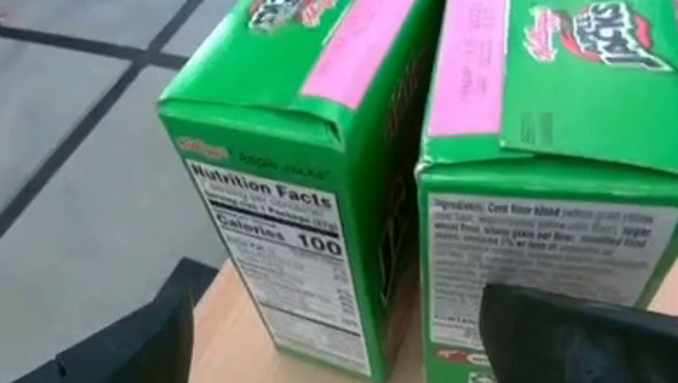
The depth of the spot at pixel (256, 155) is 10.9 cm.
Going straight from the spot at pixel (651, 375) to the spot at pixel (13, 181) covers 193.3 cm.
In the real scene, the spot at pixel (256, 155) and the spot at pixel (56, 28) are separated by 251.0 cm, point to point.
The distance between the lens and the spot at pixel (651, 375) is 6.9 cm.
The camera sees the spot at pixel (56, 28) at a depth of 223.8 cm.
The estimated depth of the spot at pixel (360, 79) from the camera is 10.6 cm.
